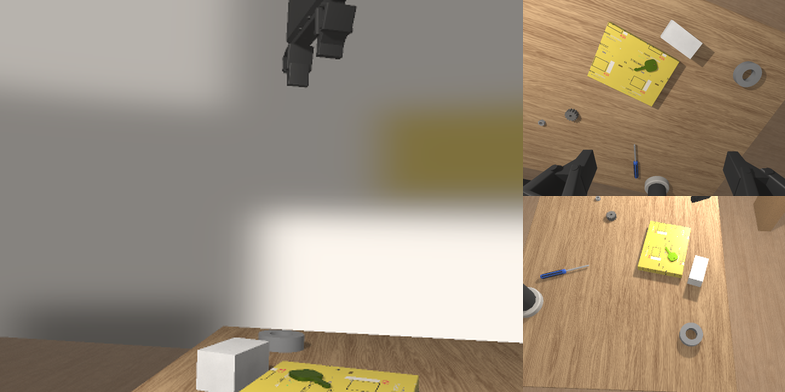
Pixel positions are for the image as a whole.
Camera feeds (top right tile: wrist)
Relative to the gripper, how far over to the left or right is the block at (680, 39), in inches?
Approximately 1.8 in to the right.

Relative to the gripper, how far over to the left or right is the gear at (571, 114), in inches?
Approximately 9.7 in to the left.

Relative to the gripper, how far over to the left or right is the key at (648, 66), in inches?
Approximately 1.0 in to the left.

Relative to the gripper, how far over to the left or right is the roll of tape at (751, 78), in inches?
Approximately 9.3 in to the right.

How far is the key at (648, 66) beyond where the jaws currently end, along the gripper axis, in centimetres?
About 29.0 cm, forward only.

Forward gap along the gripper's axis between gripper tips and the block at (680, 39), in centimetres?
The block at (680, 39): 28.2 cm.

